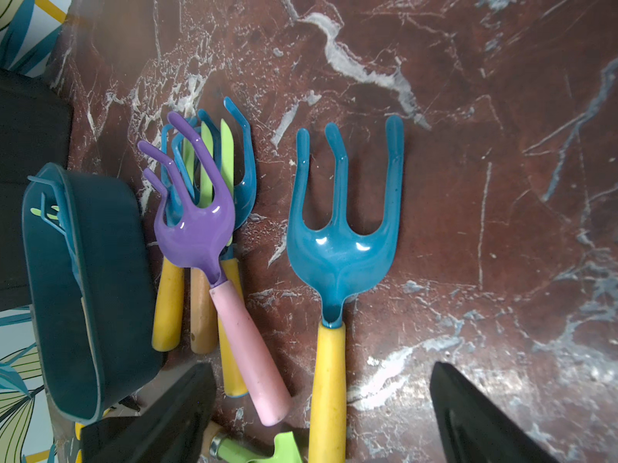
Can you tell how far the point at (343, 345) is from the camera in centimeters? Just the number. 16.3
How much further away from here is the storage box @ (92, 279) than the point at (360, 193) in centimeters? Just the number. 8.6
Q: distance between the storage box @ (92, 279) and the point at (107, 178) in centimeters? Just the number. 10.8
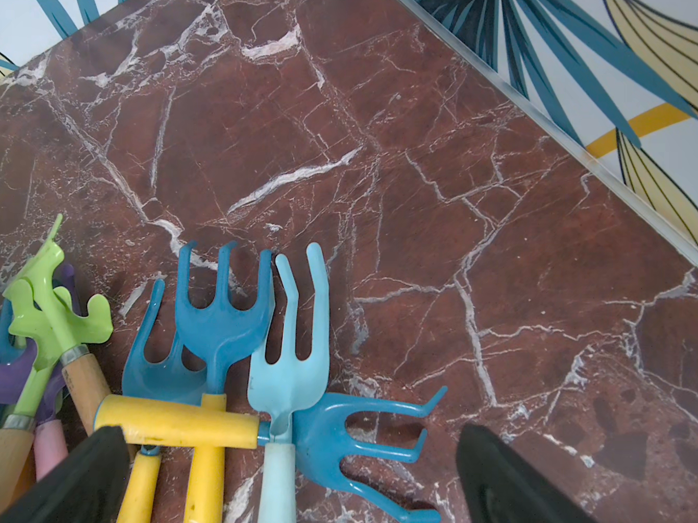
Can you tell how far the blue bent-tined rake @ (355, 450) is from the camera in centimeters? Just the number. 22.9
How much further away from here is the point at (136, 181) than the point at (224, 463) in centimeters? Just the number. 6.3
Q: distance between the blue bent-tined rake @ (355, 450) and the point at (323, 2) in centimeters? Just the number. 39.7
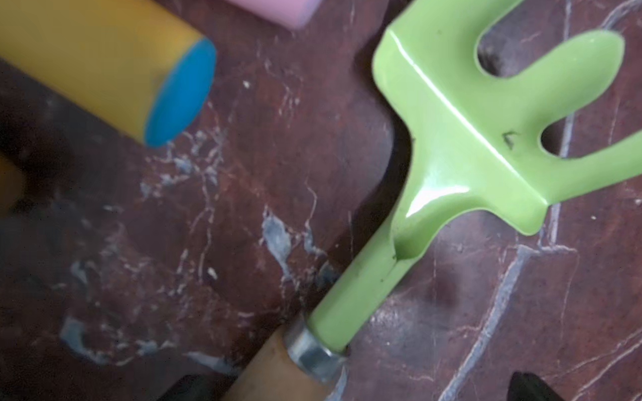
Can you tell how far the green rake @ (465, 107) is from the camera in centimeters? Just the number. 8.5
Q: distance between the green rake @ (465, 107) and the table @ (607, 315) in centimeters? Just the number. 10.4
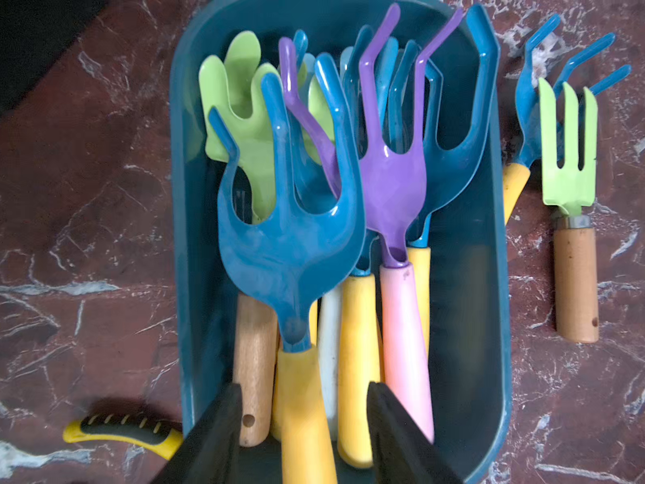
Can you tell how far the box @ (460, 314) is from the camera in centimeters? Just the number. 17.3
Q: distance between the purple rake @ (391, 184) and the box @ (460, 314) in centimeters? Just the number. 9.0
